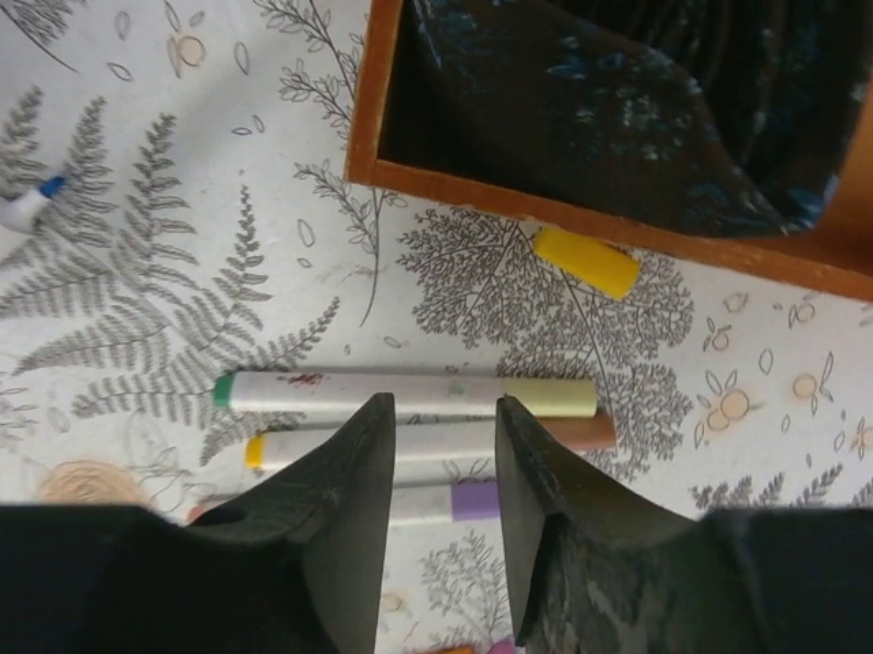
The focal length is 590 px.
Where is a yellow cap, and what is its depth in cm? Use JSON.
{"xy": [576, 252], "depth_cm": 17.4}
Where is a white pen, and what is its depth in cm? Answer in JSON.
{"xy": [2, 230], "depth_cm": 16.9}
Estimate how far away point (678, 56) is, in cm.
13.3
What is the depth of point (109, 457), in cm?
20.4
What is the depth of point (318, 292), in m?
0.187
